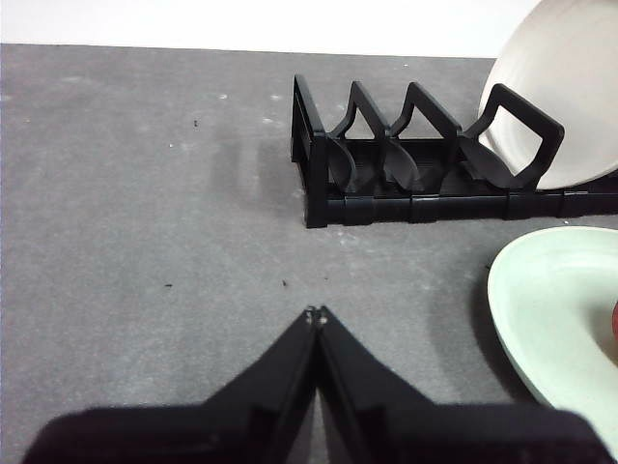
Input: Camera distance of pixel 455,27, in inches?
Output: That's 28.3 in.
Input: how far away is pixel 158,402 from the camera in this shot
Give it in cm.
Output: Estimated at 21.4 cm.
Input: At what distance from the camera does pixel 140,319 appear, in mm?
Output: Its depth is about 252 mm.
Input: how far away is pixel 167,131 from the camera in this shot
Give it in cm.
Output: It's 44.1 cm away.
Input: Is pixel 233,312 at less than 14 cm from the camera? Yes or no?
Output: no
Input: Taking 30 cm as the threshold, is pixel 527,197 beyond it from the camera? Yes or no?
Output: yes
